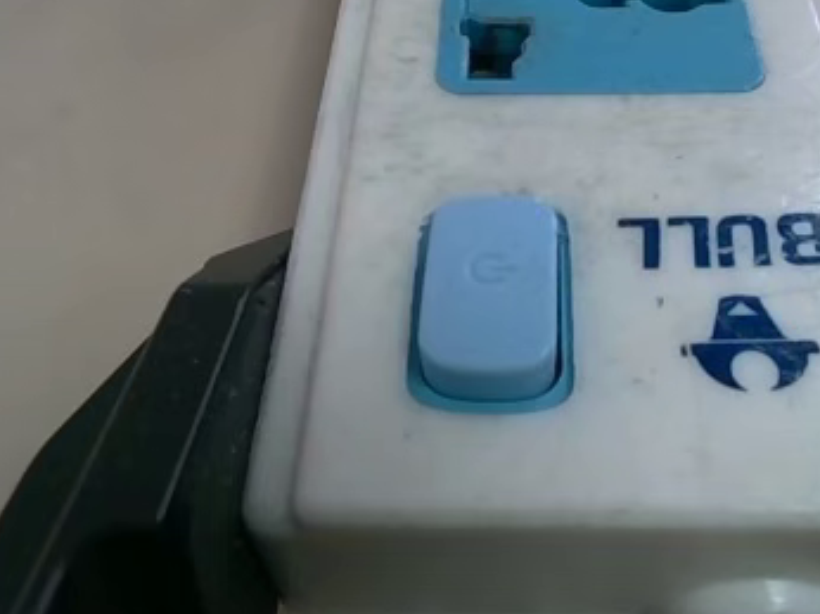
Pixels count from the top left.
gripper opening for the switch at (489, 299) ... 0.4 in
